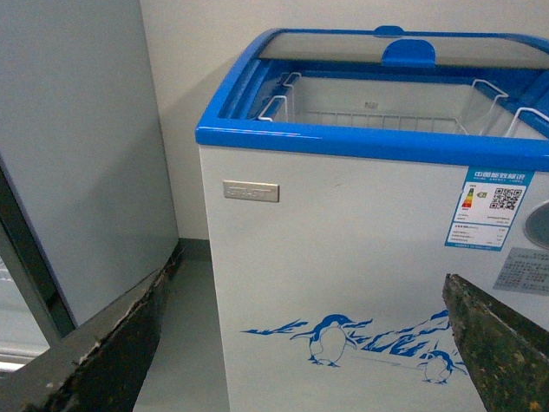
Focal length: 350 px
Where in the image can you see any penguin decal? -> column 327, row 339
Is the separation between the spot at pixel column 2, row 211 and the camera under 40 centimetres? Yes or no? -> No.
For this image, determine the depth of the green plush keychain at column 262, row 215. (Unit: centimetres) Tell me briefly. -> I can't see the green plush keychain here.
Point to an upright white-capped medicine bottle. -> I can't tell, because I don't see any upright white-capped medicine bottle.
What depth would a depth sensor at the camera report for the spot at pixel column 267, row 229? (Unit: centimetres) Tell me briefly. -> Approximately 45.9 centimetres.
